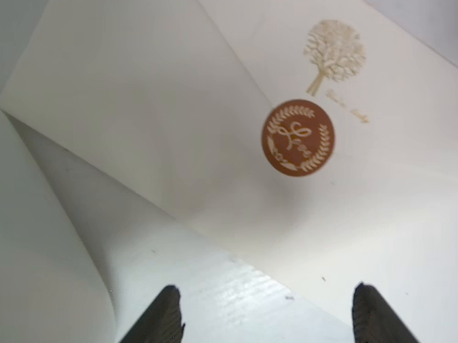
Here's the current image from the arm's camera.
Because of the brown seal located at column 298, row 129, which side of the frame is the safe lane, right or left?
left
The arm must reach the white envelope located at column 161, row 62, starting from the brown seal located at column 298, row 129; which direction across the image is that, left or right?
left
